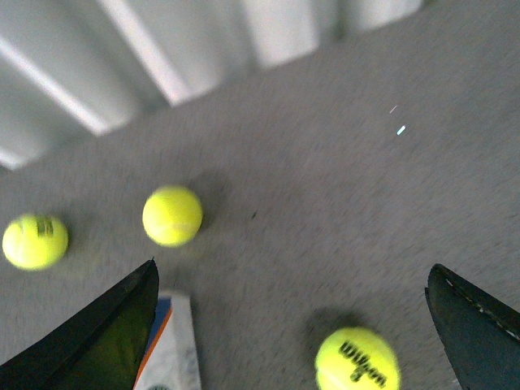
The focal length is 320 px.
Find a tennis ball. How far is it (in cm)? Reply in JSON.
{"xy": [354, 359], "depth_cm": 25.1}
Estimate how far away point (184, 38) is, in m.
0.426
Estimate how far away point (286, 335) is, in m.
0.325
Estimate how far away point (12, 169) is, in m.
0.521
